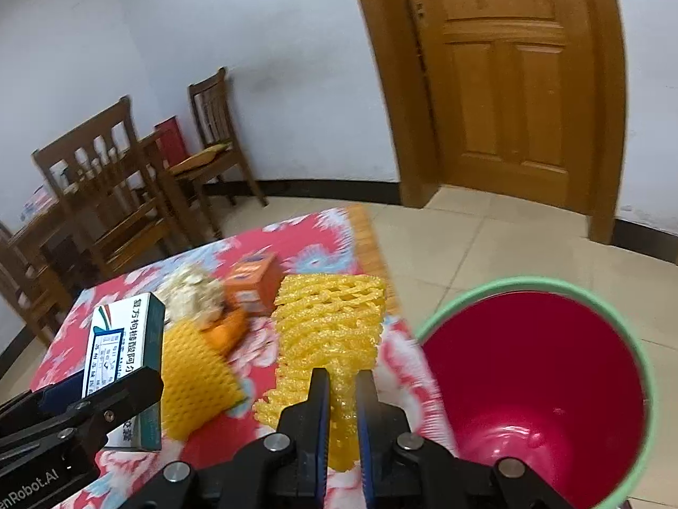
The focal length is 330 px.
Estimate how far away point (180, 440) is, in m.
0.224
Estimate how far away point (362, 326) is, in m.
0.130
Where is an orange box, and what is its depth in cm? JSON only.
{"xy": [251, 286], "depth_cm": 29.2}
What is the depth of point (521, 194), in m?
1.343
